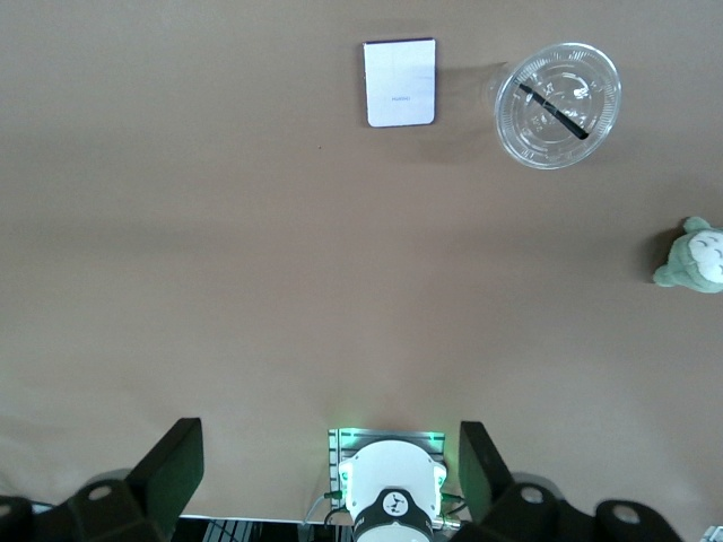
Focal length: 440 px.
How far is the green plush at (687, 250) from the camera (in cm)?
54.8
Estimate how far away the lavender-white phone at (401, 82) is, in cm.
47.7
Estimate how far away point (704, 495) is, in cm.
78.3
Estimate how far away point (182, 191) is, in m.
0.55
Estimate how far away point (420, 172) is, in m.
0.53
